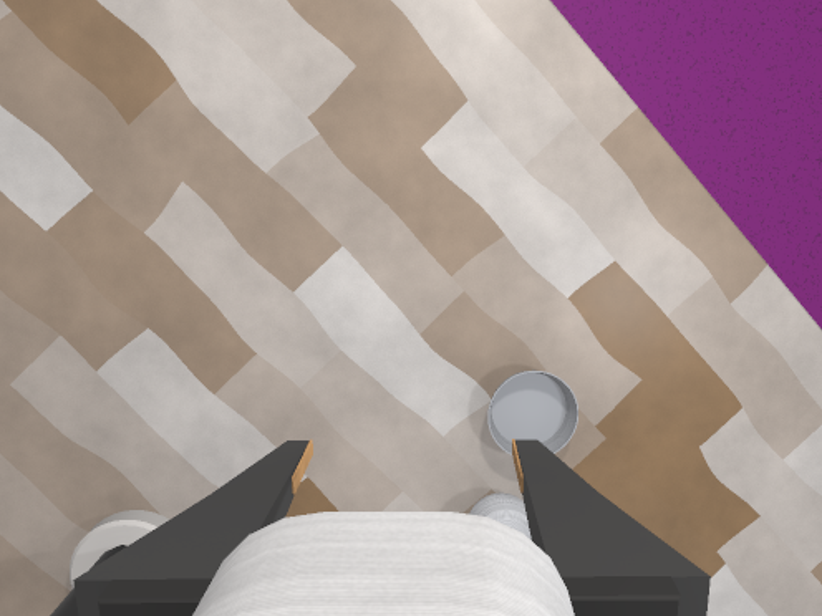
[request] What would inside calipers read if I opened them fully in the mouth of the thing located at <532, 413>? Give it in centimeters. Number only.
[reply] 7.0
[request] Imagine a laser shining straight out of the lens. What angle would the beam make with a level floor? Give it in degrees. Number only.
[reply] 82
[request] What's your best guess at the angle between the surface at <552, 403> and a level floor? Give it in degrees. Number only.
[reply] 0
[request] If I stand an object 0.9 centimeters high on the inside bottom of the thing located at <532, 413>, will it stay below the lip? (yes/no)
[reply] yes
